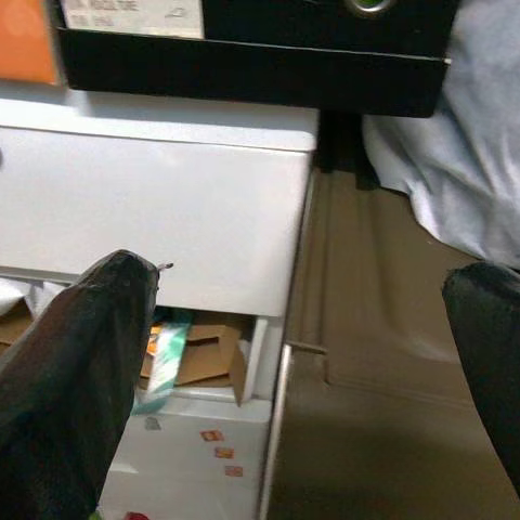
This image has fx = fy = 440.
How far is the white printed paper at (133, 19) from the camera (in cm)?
23.3
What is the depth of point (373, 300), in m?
0.204
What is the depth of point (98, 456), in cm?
6.9
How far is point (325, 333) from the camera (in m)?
0.173
